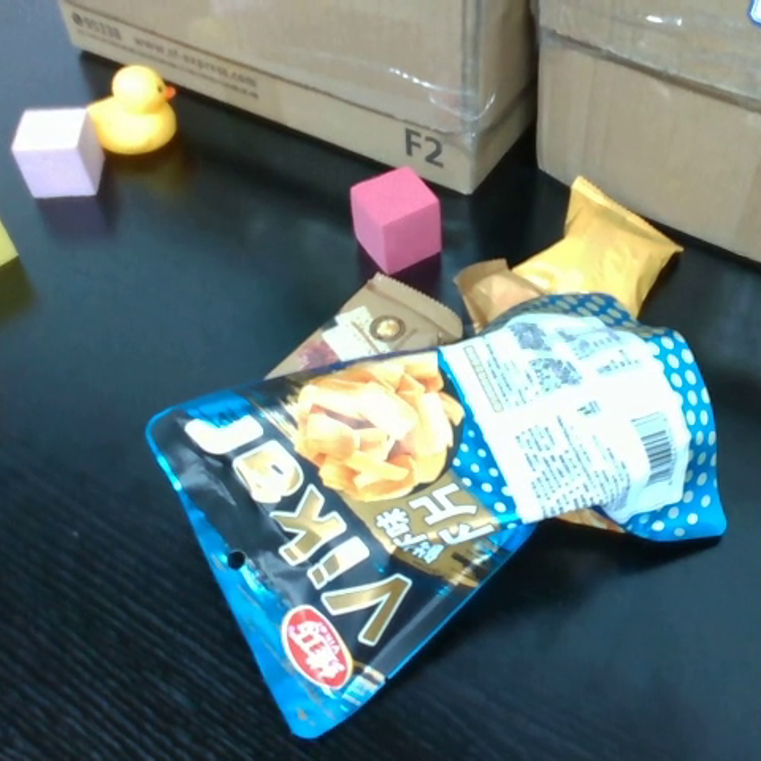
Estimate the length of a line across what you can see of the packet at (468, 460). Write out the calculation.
Actual size ~ 22.9 cm
Opposite edges: (220, 583), (689, 352)
Size in the image = sqrt((689 - 220)**2 + (583 - 352)**2) = 523 px
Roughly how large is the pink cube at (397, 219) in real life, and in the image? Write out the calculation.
Actual size ~ 5.1 cm
Opposite edges: (378, 176), (416, 262)
Size in the image = sqrt((416 - 378)**2 + (262 - 176)**2) = 94 px
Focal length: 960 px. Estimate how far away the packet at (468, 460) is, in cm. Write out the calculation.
Depth = focal length * actual size / size in the image = 960 * 22.9 / 523 = 42.0 cm
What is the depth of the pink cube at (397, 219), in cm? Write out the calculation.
Depth = focal length * actual size / size in the image = 960 * 5.1 / 94 = 52.1 cm
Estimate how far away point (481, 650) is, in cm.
40.9
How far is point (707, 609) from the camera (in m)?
0.424
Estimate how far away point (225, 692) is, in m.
0.395
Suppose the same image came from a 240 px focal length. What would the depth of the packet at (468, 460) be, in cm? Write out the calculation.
Depth = focal length * actual size / size in the image = 240 * 22.9 / 523 = 10.5 cm
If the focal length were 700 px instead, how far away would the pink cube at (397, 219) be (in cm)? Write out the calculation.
Depth = focal length * actual size / size in the image = 700 * 5.1 / 94 = 38.0 cm
